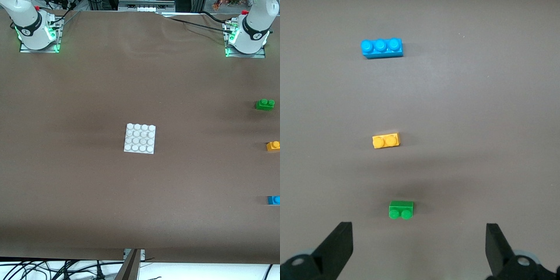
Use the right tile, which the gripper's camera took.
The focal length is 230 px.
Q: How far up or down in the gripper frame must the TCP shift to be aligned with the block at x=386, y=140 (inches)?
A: 1.2 in up
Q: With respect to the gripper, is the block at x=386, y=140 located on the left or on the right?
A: left
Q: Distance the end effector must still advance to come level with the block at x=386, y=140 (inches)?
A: about 15.7 in
